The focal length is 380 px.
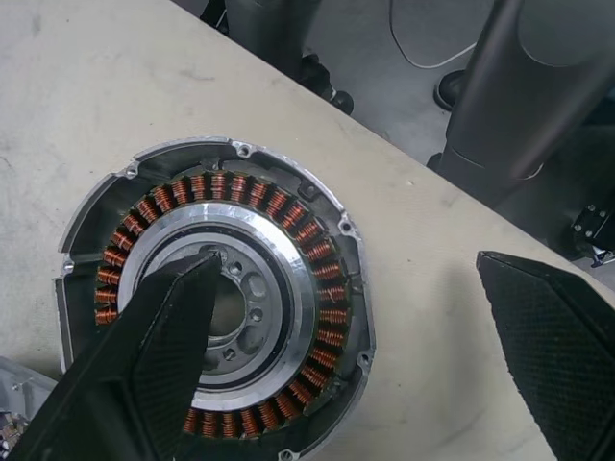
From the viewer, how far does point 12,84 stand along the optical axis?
0.13m

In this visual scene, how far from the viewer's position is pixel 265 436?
9.9cm

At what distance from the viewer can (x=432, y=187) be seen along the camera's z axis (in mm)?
110

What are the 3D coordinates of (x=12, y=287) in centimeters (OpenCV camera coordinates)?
(-10.4, 1.9, 13.1)

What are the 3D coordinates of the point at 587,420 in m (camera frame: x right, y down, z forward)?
(0.046, 0.031, 0.061)

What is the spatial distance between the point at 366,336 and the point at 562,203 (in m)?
0.91

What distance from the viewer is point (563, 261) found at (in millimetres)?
103

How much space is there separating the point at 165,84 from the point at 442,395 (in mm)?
130

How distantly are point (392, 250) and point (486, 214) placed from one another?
0.03m

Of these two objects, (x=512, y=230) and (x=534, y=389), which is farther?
(x=512, y=230)

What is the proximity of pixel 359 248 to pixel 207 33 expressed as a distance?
8.7 centimetres

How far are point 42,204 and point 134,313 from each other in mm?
92

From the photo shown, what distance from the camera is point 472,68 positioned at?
0.792 feet

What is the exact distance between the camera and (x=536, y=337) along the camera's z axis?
2.92 inches

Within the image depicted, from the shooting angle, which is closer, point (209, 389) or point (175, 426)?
point (175, 426)

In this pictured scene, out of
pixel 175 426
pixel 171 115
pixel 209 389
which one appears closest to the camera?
pixel 175 426

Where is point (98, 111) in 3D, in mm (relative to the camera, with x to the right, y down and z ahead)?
(-72, -42, 129)

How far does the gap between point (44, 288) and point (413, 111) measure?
2.631 feet

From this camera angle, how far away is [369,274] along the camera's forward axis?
0.11 m

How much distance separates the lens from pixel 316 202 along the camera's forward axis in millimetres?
102

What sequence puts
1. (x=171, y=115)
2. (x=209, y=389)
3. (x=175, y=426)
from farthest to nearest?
1. (x=171, y=115)
2. (x=209, y=389)
3. (x=175, y=426)

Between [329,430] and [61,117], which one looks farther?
[61,117]

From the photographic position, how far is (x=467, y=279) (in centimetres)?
10.7
